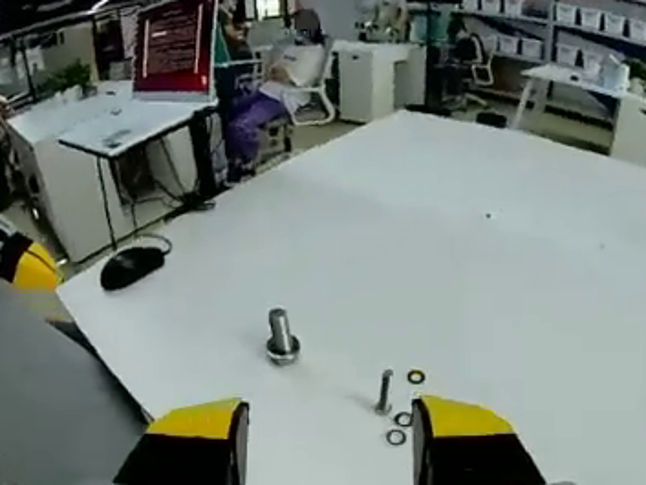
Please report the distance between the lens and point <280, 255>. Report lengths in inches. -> 23.2 in, roughly.
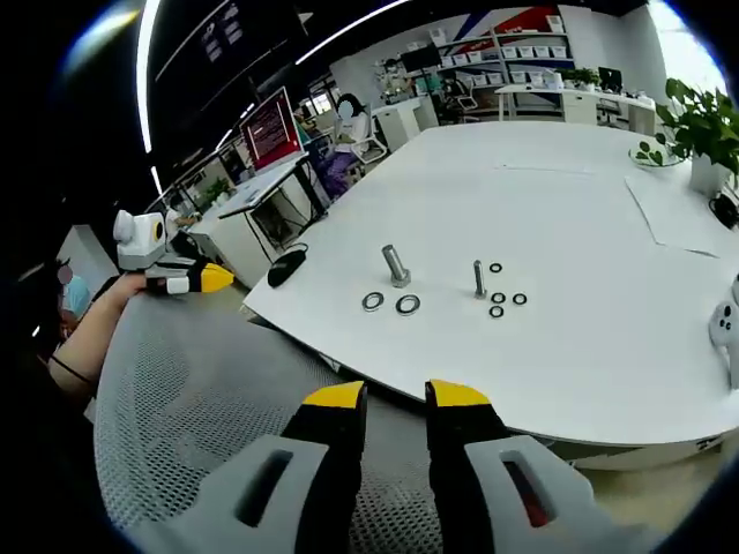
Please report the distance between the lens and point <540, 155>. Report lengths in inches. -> 21.1 in, roughly.
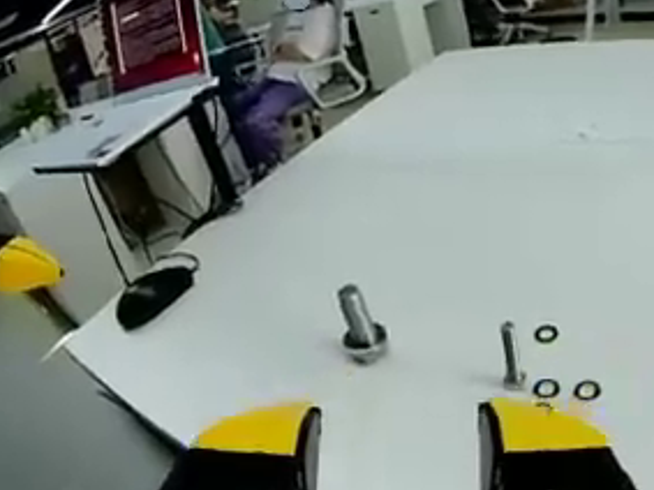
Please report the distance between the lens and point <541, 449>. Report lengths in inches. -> 3.1 in, roughly.
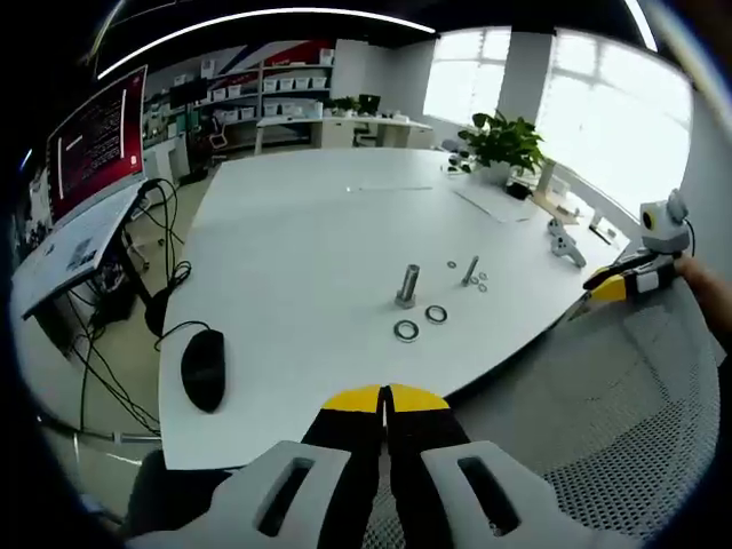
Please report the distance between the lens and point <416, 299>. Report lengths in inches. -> 15.1 in, roughly.
